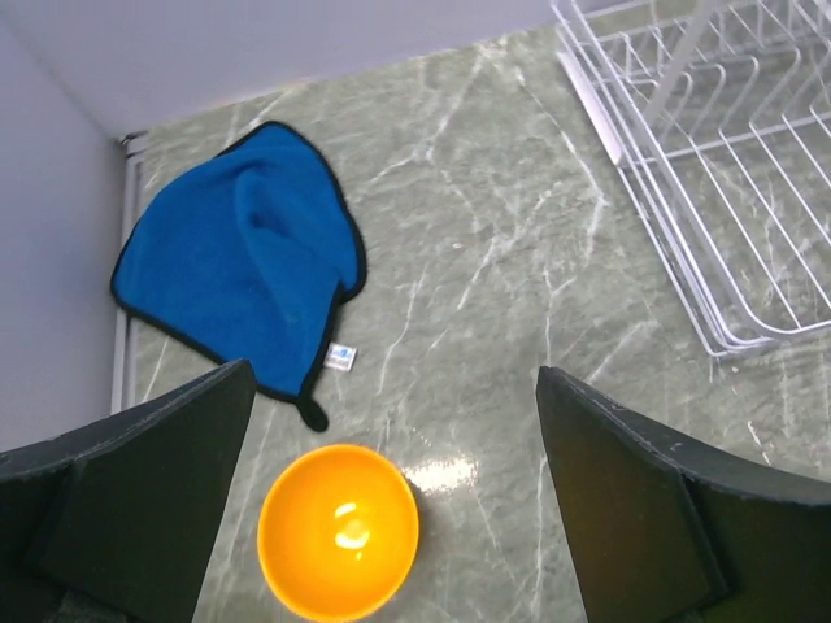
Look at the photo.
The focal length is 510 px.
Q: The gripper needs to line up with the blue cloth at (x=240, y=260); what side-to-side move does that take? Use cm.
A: Left by 17.0 cm
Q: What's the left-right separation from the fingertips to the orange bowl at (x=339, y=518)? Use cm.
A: Left by 5.1 cm
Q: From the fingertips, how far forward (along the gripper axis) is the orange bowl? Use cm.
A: 4.3 cm
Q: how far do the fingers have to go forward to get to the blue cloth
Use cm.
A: 28.0 cm
